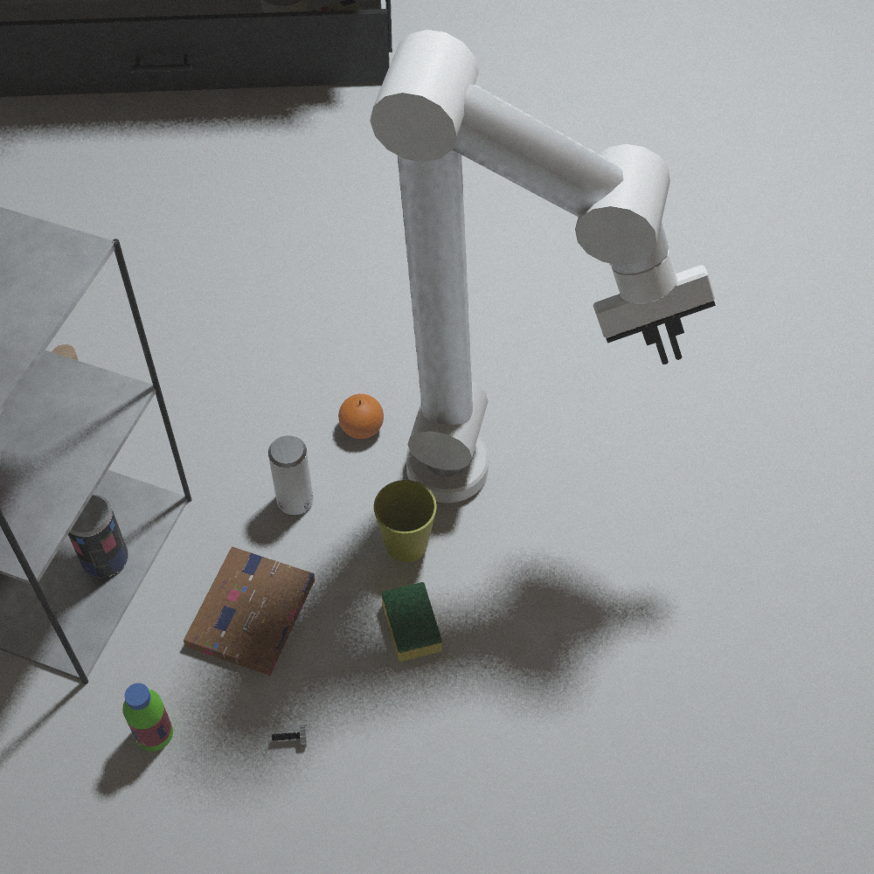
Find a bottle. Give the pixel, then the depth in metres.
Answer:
(147, 717), 1.648 metres

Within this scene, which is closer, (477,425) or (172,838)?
(172,838)

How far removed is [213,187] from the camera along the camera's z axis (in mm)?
2294

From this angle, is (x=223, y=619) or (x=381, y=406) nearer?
(x=223, y=619)

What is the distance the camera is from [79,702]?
1.76m

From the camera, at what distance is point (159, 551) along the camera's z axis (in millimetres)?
1889

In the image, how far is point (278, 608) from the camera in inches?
71.52

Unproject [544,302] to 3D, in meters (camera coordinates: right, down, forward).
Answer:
(0.173, -0.217, 2.151)

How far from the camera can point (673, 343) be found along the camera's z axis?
1618 mm

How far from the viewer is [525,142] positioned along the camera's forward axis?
1408 millimetres

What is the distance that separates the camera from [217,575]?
1.84 m

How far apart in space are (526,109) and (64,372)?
107.0cm

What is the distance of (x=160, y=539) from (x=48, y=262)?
0.54 meters

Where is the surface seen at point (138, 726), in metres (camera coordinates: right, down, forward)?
(-0.371, 0.360, 1.655)

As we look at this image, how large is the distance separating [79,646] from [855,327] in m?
1.28

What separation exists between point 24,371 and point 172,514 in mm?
563

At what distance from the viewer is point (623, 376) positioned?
6.786ft

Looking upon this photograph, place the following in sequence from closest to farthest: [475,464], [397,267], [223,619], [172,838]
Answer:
1. [172,838]
2. [223,619]
3. [475,464]
4. [397,267]

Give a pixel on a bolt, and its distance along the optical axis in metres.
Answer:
(292, 736), 1.720 metres
